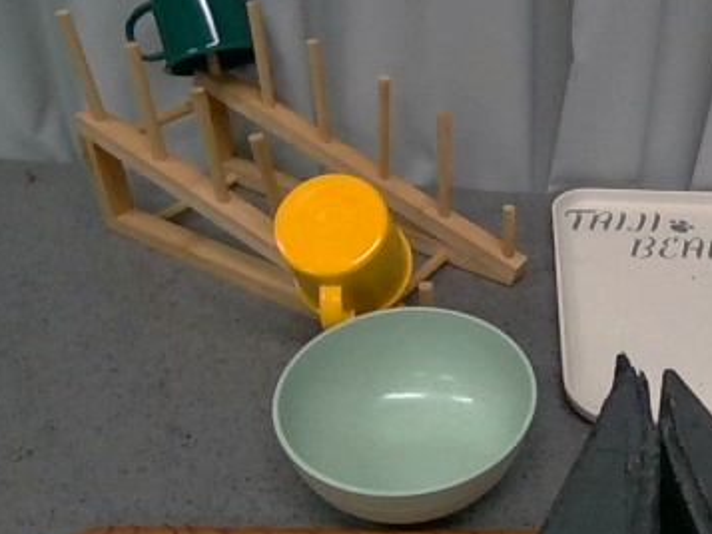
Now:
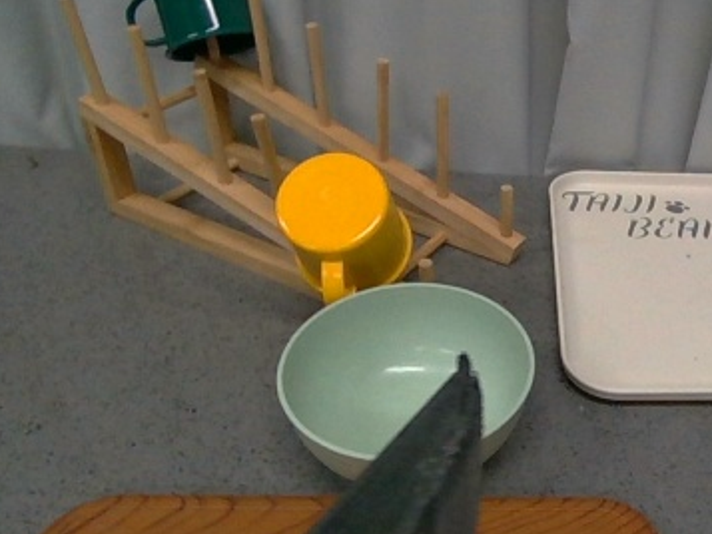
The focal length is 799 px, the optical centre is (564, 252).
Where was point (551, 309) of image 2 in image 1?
[553, 332]
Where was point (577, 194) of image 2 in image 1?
[580, 212]
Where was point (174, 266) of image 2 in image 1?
[171, 284]
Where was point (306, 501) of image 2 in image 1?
[301, 533]
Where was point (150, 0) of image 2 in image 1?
[149, 15]
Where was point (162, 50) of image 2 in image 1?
[161, 65]
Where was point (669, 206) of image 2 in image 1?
[673, 225]
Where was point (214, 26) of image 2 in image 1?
[214, 42]
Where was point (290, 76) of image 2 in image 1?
[290, 91]
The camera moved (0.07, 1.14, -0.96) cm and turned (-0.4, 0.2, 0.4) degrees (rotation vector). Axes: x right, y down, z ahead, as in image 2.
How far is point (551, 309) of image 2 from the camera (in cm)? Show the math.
Same point in image 1: (553, 332)
Lens distortion: small
Corrected for the turn = (553, 332) rotated by (0.4, -0.2, -0.4) degrees = (551, 326)
Parallax in y = 326 − 309 = 17 px
Pixels from centre = 326 − 252 = 74 px
Depth = (focal length × move down − pixels from centre × move ahead) ÷ parallax = (799 × 1.14 − 74 × (-0.96)) ÷ 17 = (910.86 − (-71.04)) ÷ 17 = 981.9 ÷ 17 = 57.8 cm
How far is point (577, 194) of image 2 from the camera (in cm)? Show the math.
Same point in image 1: (580, 212)
Lens distortion: small
Corrected for the turn = (580, 212) rotated by (0.4, -0.2, -0.4) degrees = (577, 206)
Parallax in y = 206 − 194 = 12 px
Pixels from centre = 206 − 252 = -46 px
Depth = (focal length × move down − pixels from centre × move ahead) ÷ parallax = (799 × 1.14 − (-46) × (-0.96)) ÷ 12 = (910.86 − 44.16) ÷ 12 = 866.7 ÷ 12 = 72.2 cm
